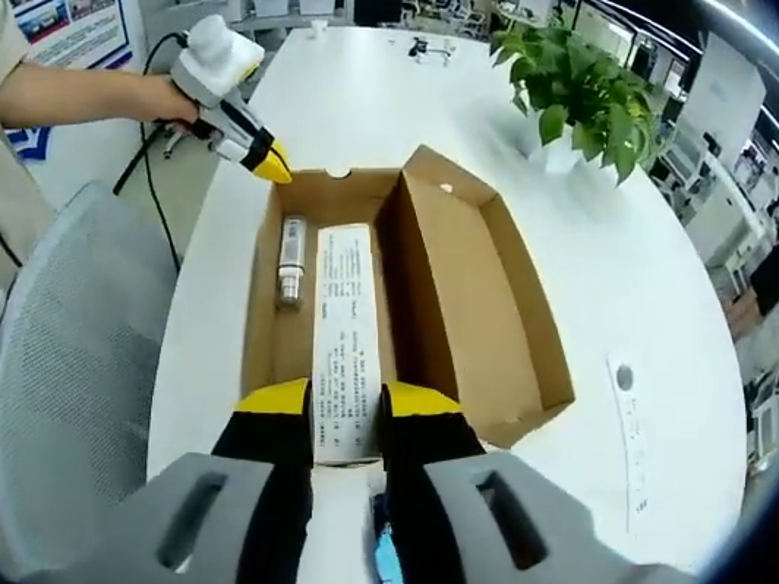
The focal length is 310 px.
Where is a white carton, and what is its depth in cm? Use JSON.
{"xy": [347, 343], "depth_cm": 12.1}
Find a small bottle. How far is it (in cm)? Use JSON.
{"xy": [293, 264], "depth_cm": 34.1}
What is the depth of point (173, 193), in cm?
157.8
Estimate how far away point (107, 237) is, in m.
0.272
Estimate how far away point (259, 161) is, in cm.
30.9
